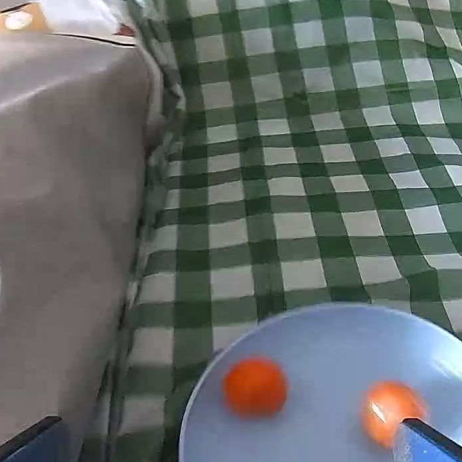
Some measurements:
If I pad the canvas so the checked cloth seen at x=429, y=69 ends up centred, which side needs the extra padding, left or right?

right

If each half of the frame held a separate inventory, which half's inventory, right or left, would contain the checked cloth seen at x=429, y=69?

right

